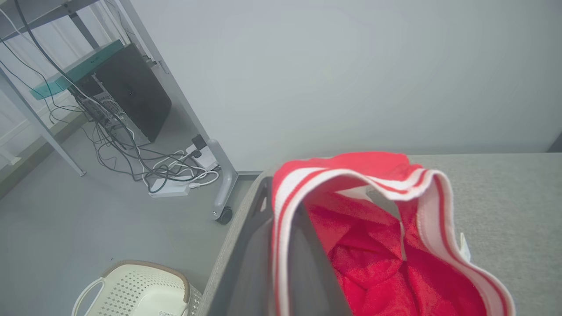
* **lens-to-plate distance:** not found
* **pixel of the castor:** [225, 216]
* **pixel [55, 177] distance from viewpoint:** 1246mm
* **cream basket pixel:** [131, 285]
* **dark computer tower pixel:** [131, 92]
